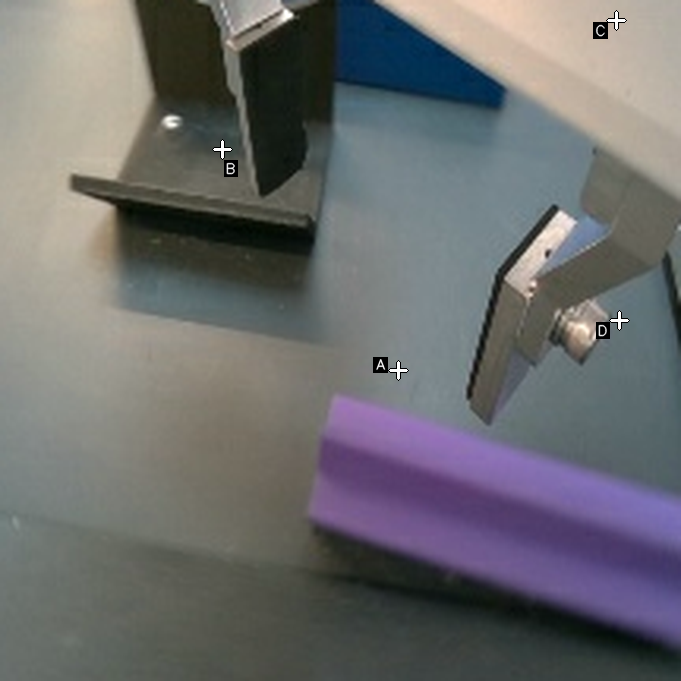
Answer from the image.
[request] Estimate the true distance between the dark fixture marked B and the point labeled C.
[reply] 269 millimetres
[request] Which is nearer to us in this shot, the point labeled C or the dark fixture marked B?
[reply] The point labeled C
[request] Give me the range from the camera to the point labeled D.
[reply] 267 millimetres
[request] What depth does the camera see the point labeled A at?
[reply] 247 millimetres
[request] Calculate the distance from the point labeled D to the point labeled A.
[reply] 128 millimetres
